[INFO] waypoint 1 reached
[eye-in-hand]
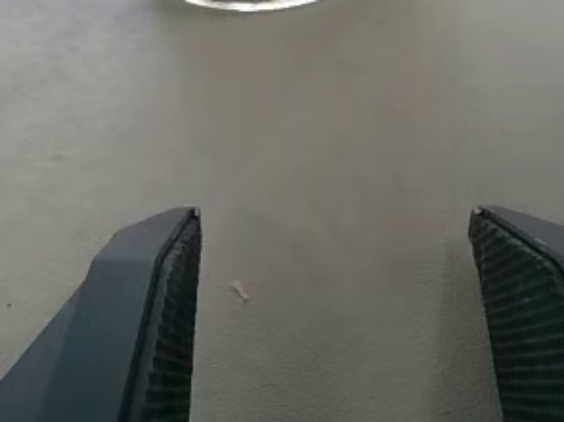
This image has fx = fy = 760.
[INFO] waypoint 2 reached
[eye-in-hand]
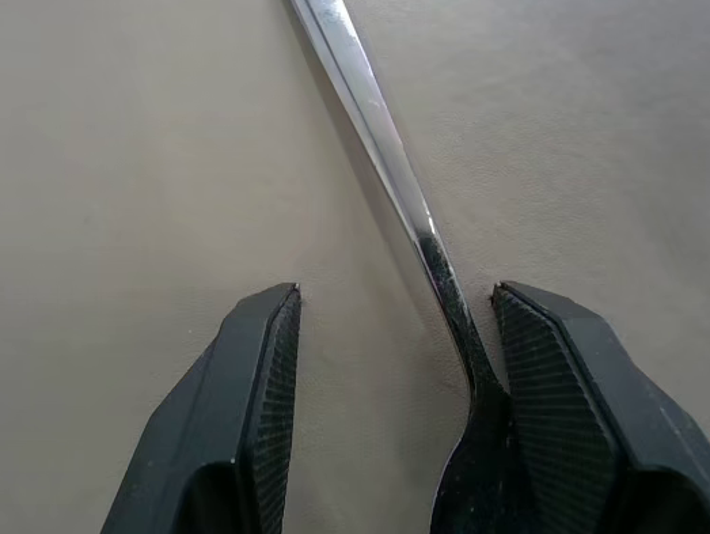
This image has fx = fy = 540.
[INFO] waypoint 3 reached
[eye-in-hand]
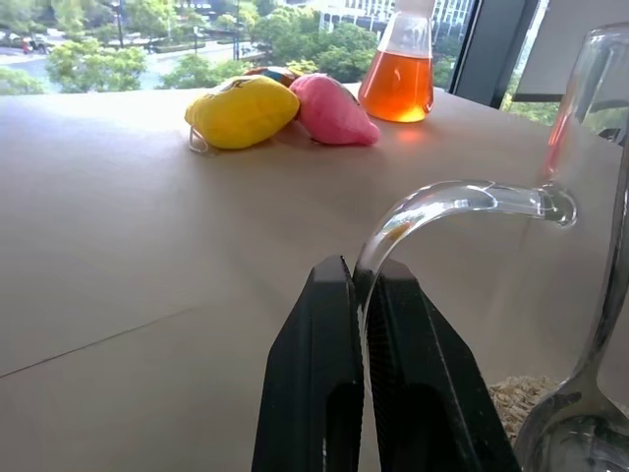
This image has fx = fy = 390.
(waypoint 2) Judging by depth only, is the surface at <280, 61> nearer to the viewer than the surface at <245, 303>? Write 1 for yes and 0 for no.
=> 0
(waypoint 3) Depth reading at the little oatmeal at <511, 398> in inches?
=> 4.7
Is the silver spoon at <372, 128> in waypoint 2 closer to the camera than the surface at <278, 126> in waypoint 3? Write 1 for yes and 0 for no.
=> 1
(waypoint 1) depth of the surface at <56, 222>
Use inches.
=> 5.2
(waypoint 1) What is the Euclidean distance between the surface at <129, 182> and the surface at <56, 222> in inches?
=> 0.6
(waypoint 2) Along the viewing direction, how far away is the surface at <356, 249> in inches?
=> 4.3
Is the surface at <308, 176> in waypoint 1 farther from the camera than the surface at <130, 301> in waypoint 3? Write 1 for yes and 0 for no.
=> 0
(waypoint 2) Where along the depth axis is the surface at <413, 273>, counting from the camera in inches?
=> 4.3
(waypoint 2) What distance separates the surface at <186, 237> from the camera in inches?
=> 4.4
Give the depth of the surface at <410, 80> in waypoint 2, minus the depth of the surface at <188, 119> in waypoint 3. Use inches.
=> -8.9
